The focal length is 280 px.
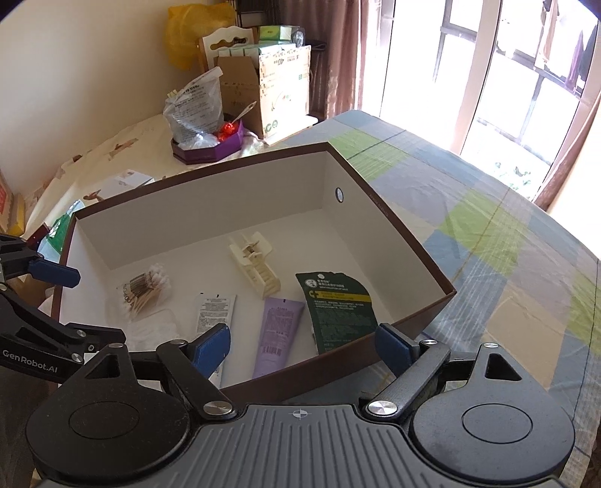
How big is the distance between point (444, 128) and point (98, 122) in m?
2.102

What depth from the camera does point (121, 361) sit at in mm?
71

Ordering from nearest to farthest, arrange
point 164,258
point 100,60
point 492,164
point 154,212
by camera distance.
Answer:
point 154,212 < point 164,258 < point 100,60 < point 492,164

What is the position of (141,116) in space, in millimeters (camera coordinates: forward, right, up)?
(1318, -948, 852)

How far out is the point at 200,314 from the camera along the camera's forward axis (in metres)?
0.308

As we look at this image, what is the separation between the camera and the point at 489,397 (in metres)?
0.053

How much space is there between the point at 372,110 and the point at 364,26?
2.044 feet

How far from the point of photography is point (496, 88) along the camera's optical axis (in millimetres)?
1098

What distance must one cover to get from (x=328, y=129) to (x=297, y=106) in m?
0.850

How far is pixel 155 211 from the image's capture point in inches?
12.34

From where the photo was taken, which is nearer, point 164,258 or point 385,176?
point 164,258

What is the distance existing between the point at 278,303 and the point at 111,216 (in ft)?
0.776

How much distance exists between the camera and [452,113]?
1.391 meters

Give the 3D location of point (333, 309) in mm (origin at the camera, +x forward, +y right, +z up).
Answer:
(297, 36, -53)

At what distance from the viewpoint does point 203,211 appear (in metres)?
0.348

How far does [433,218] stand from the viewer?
42.9 centimetres

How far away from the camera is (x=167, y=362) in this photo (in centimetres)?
7.7

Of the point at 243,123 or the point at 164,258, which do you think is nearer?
the point at 164,258

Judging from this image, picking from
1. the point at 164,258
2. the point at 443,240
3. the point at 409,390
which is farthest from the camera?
the point at 443,240

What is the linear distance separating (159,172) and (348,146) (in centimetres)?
80.0

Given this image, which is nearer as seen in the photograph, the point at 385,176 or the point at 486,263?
the point at 486,263

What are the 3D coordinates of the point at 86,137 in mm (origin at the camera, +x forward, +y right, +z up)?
(1127, -1201, 691)

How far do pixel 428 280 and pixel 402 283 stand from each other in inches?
1.76
